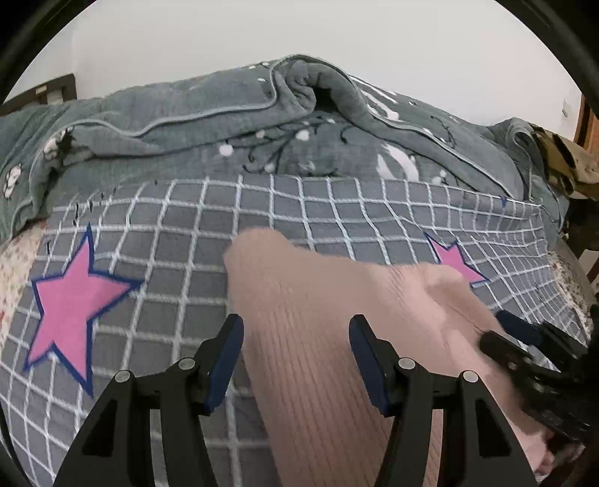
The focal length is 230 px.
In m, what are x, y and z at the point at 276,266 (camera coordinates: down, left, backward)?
(0.005, 0.014, -0.170)

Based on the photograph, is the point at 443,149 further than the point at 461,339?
Yes

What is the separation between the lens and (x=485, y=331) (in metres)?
0.130

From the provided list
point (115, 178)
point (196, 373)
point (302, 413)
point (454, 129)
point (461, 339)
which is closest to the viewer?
point (196, 373)

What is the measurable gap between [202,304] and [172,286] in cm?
3.5

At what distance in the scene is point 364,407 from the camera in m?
0.102

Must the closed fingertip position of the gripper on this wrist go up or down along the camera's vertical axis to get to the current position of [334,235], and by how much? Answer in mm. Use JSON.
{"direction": "up", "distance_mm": 64}

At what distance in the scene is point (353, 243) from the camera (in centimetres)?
26.0

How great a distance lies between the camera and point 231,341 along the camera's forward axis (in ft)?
0.331

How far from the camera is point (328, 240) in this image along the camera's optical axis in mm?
260

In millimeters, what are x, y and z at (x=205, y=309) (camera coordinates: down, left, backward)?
(42, 76, -181)

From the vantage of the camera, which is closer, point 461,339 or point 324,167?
point 461,339

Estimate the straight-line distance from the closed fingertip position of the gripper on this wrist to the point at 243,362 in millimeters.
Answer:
60

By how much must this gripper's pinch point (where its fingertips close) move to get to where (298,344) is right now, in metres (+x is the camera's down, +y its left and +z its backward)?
(0.015, -0.002, -0.001)

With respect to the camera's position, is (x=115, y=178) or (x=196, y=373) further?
(x=115, y=178)

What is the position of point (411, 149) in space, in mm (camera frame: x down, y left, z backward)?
(-190, -197, -326)

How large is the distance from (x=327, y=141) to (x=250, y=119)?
11.4 centimetres

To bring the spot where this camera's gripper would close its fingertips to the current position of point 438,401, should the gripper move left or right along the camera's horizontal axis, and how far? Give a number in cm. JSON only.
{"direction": "right", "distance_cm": 5.3}

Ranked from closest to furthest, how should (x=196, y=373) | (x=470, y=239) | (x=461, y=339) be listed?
(x=196, y=373) < (x=461, y=339) < (x=470, y=239)

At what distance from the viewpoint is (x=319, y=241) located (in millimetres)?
257

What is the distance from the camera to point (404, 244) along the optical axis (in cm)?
26.8

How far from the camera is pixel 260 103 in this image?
10.97 inches

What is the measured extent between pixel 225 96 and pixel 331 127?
6.75 inches

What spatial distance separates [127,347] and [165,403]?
126 millimetres

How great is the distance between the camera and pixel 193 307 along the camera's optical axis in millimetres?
181

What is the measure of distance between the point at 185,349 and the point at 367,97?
0.512 metres

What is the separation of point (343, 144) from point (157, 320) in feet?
1.041
